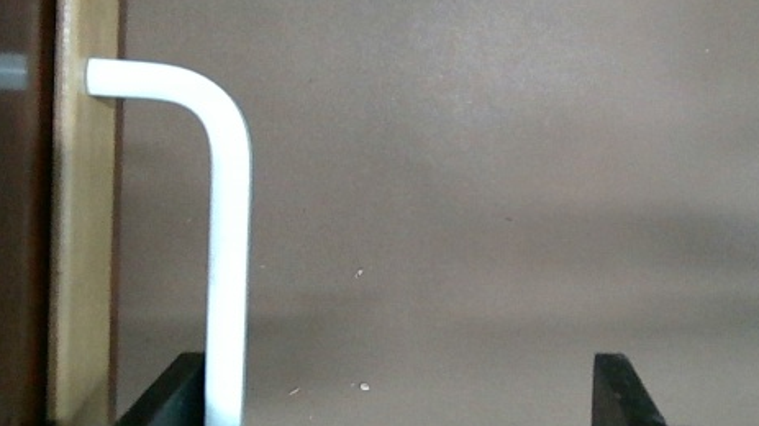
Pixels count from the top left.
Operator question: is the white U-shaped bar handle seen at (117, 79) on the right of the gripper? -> no
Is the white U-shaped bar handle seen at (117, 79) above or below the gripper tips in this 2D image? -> above
